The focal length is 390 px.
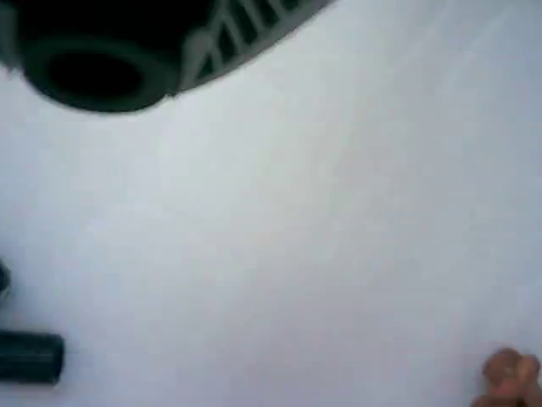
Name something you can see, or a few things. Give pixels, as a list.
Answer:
- black sleeve (83, 74)

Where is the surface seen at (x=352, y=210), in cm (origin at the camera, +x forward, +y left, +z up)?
(31.6, -6.6, -0.6)

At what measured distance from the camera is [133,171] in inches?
11.66

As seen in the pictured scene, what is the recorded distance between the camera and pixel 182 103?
307 mm

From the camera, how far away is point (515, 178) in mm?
338

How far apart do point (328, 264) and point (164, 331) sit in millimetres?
134

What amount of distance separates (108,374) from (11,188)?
0.500 feet

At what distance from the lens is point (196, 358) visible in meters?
0.286

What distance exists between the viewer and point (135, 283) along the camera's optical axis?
287mm

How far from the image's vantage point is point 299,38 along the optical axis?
327 millimetres

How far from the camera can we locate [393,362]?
1.000 ft

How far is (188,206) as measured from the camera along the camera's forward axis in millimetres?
299

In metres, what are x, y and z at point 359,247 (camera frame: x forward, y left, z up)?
(0.313, -0.071, -0.035)

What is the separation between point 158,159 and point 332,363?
20.6cm

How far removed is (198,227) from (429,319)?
0.197 metres
